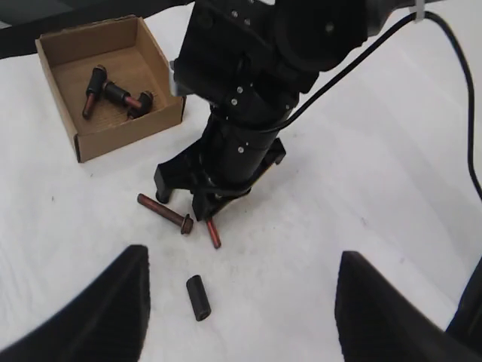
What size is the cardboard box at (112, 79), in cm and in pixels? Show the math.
True span ≈ 14.2 cm
Opposite edges: (56, 101), (165, 59)
Span in the image = √((165 − 56)² + (101 − 59)²) = 117 px
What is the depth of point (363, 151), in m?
0.52
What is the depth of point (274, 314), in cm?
36.1
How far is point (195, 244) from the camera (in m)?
0.39
